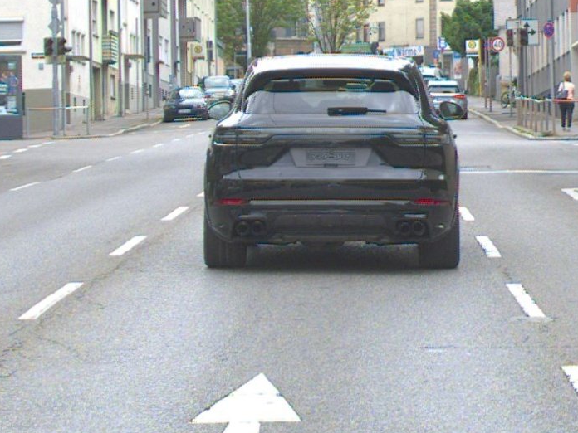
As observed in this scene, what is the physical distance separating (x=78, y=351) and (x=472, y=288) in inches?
195

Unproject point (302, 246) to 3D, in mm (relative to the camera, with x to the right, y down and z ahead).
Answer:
(103, 225, 21518)

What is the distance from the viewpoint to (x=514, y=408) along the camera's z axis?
1305 centimetres

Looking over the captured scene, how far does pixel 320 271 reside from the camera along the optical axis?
21.4m

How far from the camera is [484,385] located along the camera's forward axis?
14.2 metres

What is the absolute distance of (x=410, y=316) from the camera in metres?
17.9

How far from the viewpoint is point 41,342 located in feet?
53.5

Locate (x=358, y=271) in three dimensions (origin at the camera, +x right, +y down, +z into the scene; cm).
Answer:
(53, 41, 2156)

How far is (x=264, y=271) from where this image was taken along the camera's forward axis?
2151 cm

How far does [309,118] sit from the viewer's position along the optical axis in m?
20.7

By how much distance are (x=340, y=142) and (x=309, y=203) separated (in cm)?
50

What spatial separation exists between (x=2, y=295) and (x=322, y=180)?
8.22ft

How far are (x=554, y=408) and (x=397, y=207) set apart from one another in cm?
796

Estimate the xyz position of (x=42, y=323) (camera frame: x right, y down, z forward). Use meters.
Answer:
(-1.51, 0.65, 17.58)

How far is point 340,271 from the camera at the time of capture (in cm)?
2144

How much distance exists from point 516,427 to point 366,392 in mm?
1600

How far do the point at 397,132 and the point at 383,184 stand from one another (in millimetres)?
393

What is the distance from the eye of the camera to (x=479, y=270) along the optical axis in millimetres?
21465
